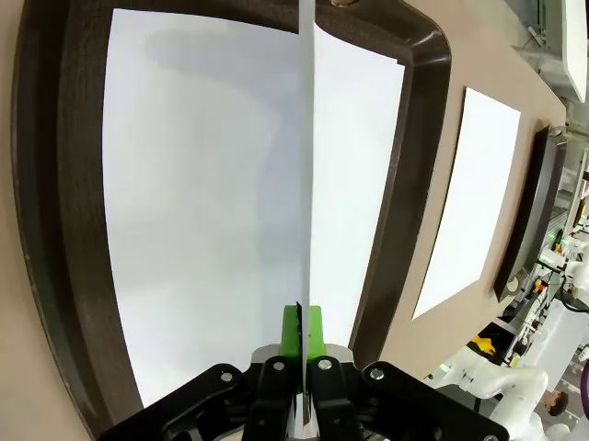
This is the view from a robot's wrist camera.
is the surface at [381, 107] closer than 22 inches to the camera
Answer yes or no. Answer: yes
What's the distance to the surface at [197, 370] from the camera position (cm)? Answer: 22.3 centimeters
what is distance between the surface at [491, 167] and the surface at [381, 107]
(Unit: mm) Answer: 272 millimeters
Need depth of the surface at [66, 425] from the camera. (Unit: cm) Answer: 17.3 centimeters
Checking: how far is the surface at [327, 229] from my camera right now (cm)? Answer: 24.9 centimeters
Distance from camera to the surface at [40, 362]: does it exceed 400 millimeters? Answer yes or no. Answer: no
